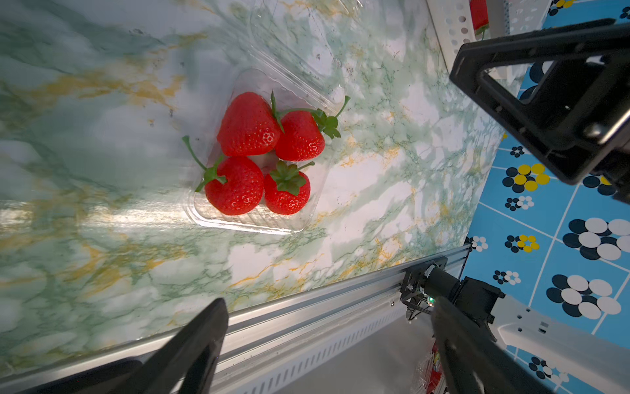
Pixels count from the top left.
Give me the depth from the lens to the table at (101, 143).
13 centimeters
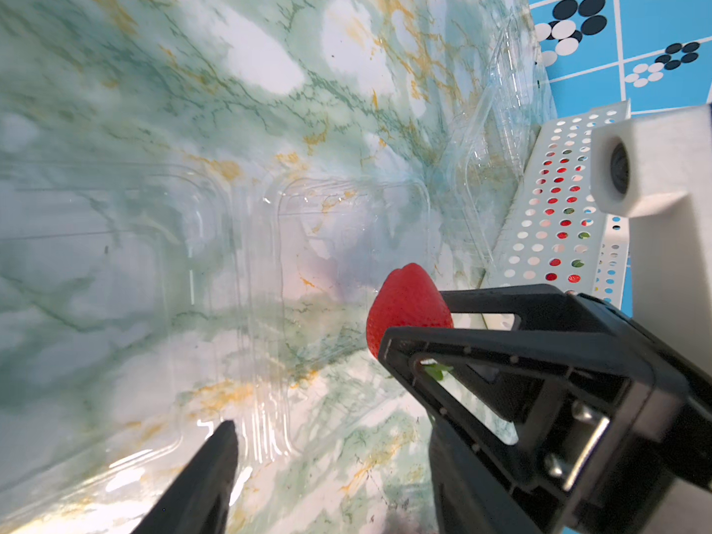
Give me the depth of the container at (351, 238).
18 centimeters
